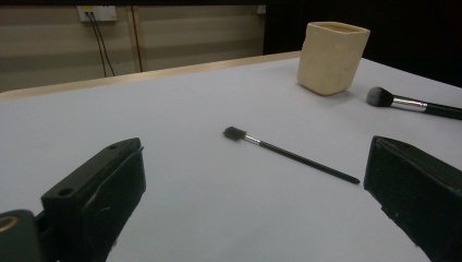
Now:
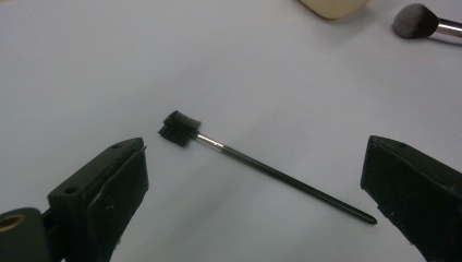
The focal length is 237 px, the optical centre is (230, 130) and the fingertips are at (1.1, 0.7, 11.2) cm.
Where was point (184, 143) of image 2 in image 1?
[237, 139]
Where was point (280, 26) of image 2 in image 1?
[293, 97]
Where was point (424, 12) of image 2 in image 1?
[382, 90]
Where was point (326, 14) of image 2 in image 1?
[320, 91]
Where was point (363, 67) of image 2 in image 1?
[347, 117]
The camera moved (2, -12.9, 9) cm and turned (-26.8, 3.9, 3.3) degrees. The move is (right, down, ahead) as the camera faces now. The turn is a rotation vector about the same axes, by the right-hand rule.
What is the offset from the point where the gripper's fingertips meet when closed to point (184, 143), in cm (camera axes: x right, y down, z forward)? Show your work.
Match in image 1: (237, 139)
Lens distortion: small
With the camera's turn undone = (237, 139) rotated by (26.8, -3.9, -3.3) degrees = (218, 21)
Parallax in y = 21 − 143 = -122 px
Pixels from centre = 21 − 130 = -109 px
Depth = (focal length × move down − pixels from centre × move ahead) / parallax = (237 × (-12.9) − (-109) × 9) / (-122) = (-3057.3 − (-981)) / (-122) = -2076.3 / (-122) = 17.0 cm
Right of the camera = (x − centre x) × depth / focal length = (184 − 230) × 17.0 / 237 = -3.3 cm
Down from the camera = (y − centre y) × depth / focal length = (143 − 130) × 17.0 / 237 = 0.9 cm
From the fingertips = (right, down, depth) − fingertips = (-3.3, 0.9, 17.0) − (1.1, 0.7, 11.2) = (-4.4, 0.2, 5.8) cm
Between the fingers? no
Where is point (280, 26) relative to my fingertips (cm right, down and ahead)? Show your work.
Match in image 1: (293, 97)
Lens distortion: small
With the camera's turn undone = (293, 97) rotated by (26.8, -3.9, -3.3) degrees = (281, -37)
Parallax in y = -37 − 26 = -63 px
Pixels from centre = -37 − 130 = -167 px
Depth = (focal length × move down − pixels from centre × move ahead) / parallax = (237 × (-12.9) − (-167) × 9) / (-63) = (-3057.3 − (-1503)) / (-63) = -1554.3 / (-63) = 24.7 cm
Right of the camera = (x − centre x) × depth / focal length = (280 − 230) × 24.7 / 237 = 5.2 cm
Down from the camera = (y − centre y) × depth / focal length = (26 − 130) × 24.7 / 237 = -10.8 cm
From the fingertips = (right, down, depth) − fingertips = (5.2, -10.8, 24.7) − (1.1, 0.7, 11.2) = (4.1, -11.5, 13.5) cm
Between the fingers? no
